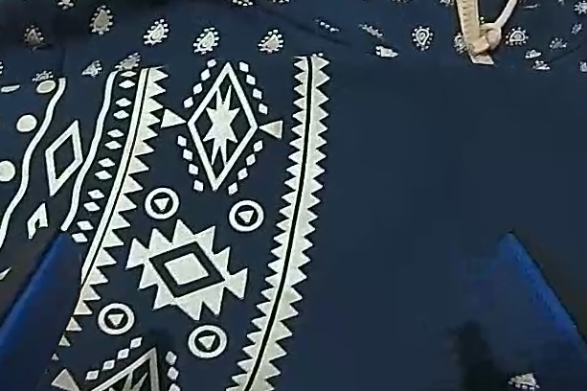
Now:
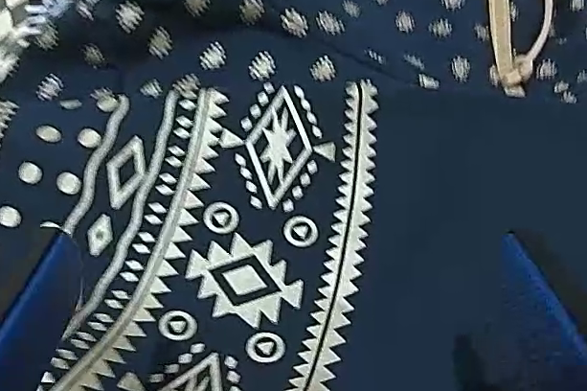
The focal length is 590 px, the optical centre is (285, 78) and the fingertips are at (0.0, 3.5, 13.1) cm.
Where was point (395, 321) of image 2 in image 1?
[348, 311]
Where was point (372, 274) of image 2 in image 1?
[324, 261]
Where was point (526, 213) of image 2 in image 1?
[496, 194]
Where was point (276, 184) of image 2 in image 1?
[219, 166]
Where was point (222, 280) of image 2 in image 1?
[163, 269]
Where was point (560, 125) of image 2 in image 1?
[531, 95]
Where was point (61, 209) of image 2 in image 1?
out of view
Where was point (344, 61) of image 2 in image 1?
[295, 33]
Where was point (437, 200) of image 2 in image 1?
[395, 179]
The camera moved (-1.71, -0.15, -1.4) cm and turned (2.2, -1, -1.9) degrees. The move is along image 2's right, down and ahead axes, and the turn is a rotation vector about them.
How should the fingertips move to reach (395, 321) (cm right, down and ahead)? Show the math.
Match in image 1: (348, 311)
Lens distortion: too large to triangulate
Estimated depth ≈ 18.4 cm
Right of the camera ≈ 3.7 cm
Down from the camera ≈ 8.2 cm
From the fingertips = (right, down, depth) - fingertips = (3.7, 8.2, 18.4) - (0.0, 3.5, 13.1) = (3.7, 4.7, 5.3) cm
Would the fingertips close on that exact spot? no
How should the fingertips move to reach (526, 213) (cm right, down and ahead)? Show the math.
Match in image 1: (496, 194)
Lens distortion: too large to triangulate
Estimated depth ≈ 22.3 cm
Right of the camera ≈ 9.9 cm
Down from the camera ≈ 5.5 cm
From the fingertips = (right, down, depth) - fingertips = (9.9, 5.5, 22.3) - (0.0, 3.5, 13.1) = (9.9, 2.0, 9.2) cm
Would the fingertips close on that exact spot? no
